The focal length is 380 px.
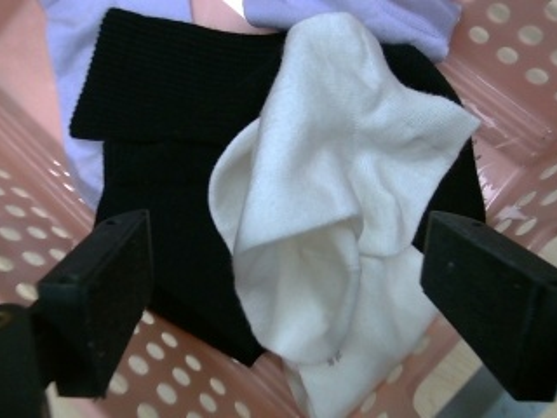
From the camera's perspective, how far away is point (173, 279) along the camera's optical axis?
0.549ft

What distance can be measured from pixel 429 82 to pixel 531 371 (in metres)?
0.130

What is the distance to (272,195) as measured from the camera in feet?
0.403

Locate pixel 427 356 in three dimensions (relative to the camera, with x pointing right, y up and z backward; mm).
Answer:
(53, -53, -140)

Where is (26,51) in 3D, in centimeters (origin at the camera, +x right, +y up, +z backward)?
(-14.4, 9.1, -20.7)

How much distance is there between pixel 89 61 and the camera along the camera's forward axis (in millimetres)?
197

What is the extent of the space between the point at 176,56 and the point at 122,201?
81 millimetres

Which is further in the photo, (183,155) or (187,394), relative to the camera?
(183,155)

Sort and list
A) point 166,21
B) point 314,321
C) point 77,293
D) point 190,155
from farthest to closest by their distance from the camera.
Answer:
point 166,21 → point 190,155 → point 314,321 → point 77,293

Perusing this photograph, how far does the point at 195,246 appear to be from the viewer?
167 mm

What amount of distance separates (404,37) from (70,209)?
18.6 cm

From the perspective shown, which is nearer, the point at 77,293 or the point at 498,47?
the point at 77,293

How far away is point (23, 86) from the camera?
205mm

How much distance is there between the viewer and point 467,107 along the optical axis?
7.37 inches

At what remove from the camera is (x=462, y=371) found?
121 millimetres

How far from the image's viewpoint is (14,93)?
20.6 cm

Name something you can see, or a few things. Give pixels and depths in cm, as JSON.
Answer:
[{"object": "black ribbed knit sock", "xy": [173, 112], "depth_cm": 17.8}]

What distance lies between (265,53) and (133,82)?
0.070 metres
